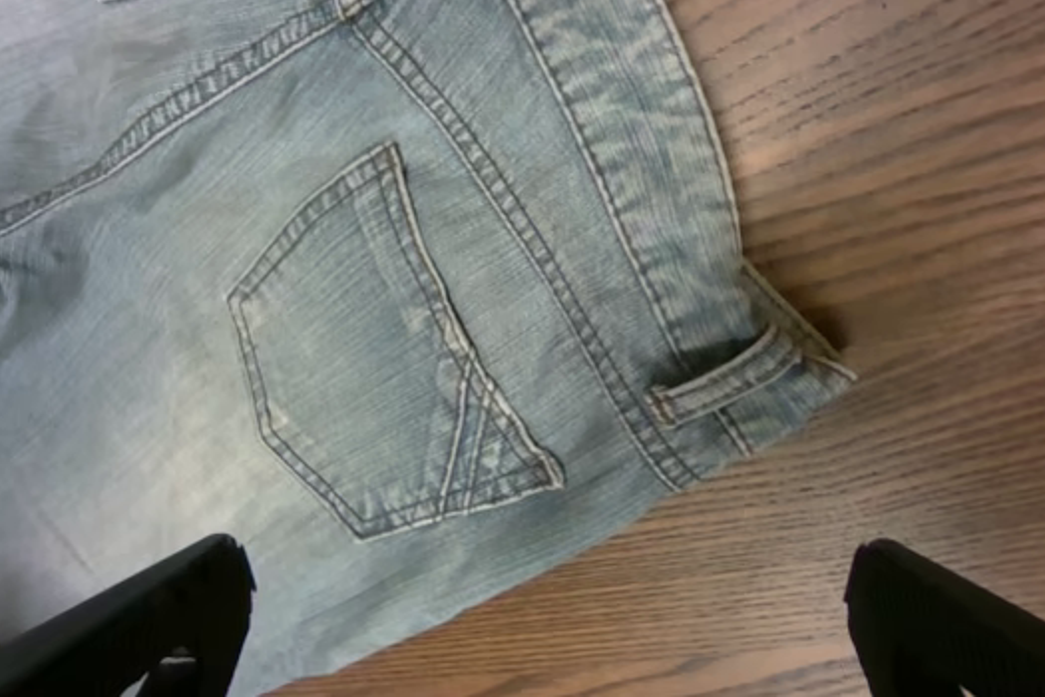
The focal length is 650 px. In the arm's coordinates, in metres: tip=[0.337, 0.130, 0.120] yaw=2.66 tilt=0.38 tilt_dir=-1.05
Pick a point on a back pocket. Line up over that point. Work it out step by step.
Back pocket: pixel (391, 427)
Going straight down, the gripper lands at: (657, 384)
Offset right in the image ≈ -0.110 m
Offset up in the image ≈ -0.040 m
Image right, in the arm's axes = (cos(yaw), sin(yaw)) = (cos(2.66), sin(2.66)) = (-0.886, 0.463)
Image up, in the arm's axes = (-sin(yaw), cos(yaw)) = (-0.463, -0.886)
Move = offset right * image right + offset up * image up = -0.110 * (-0.886, 0.463) + (-0.040) * (-0.463, -0.886) = (0.116, -0.015) m
New position = tip + move = (0.337, 0.130) + (0.116, -0.015) = (0.453, 0.115) m
Distance to move = sqrt(0.116^2 + (-0.015)^2) = 0.117 m
Lined up before the move (within 0.02 m)? 0.117 >= 0.02, so no
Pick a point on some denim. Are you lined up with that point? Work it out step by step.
Denim: pixel (375, 329)
Going straight down, the gripper lands at: (657, 384)
Offset right in the image ≈ -0.116 m
Offset up in the image ≈ 0.000 m
Image right, in the arm's axes = (cos(yaw), sin(yaw)) = (cos(2.66), sin(2.66)) = (-0.886, 0.463)
Image up, in the arm's axes = (-sin(yaw), cos(yaw)) = (-0.463, -0.886)
Move = offset right * image right + offset up * image up = -0.116 * (-0.886, 0.463) + 0.000 * (-0.463, -0.886) = (0.103, -0.054) m
New position = tip + move = (0.337, 0.130) + (0.103, -0.054) = (0.440, 0.076) m
Distance to move = sqrt(0.103^2 + (-0.054)^2) = 0.116 m
Lined up (within 0.02 m)? 0.116 >= 0.02, so no
